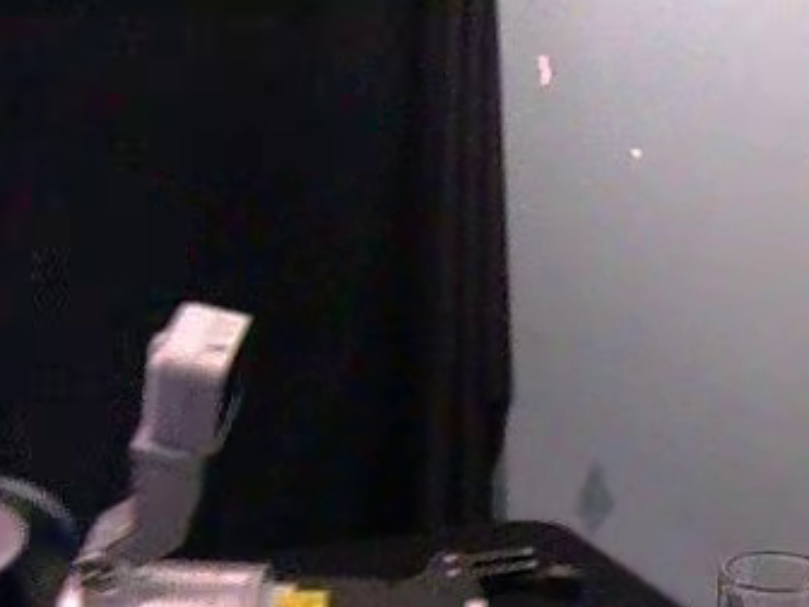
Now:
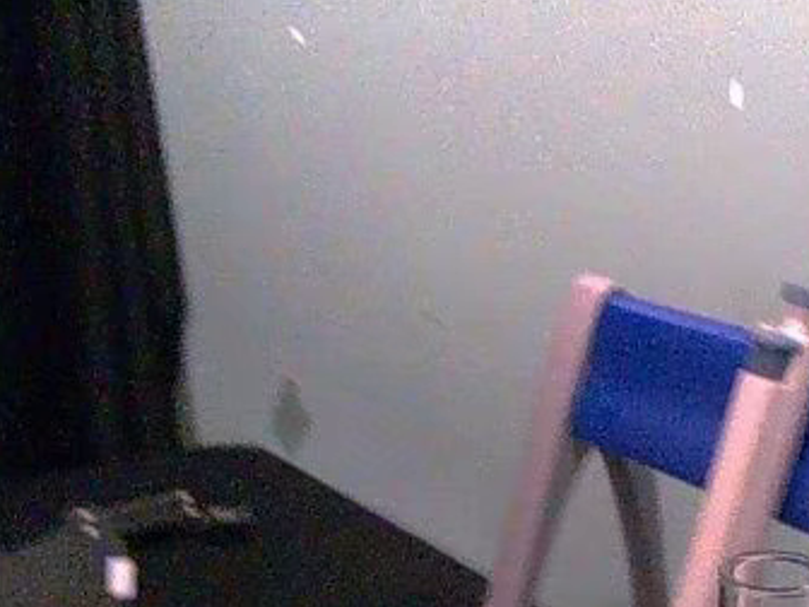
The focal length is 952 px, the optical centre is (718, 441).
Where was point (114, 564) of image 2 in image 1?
[471, 606]
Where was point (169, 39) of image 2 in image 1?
[525, 164]
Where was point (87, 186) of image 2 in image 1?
[447, 288]
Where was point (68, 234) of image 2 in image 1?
[427, 329]
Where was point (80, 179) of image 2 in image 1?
[442, 282]
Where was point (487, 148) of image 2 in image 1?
[807, 247]
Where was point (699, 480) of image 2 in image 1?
out of view
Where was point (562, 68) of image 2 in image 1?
out of view
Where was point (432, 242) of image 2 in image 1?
[745, 336]
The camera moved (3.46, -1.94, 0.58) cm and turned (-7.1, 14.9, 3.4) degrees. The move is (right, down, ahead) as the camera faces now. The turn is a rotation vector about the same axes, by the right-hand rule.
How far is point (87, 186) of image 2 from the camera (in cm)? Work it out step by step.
Same point in image 1: (447, 288)
Lens distortion: too large to triangulate
Depth ≈ 88.7 cm
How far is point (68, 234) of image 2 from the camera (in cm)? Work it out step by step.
Same point in image 1: (427, 329)
Lens distortion: too large to triangulate
Depth ≈ 90.3 cm
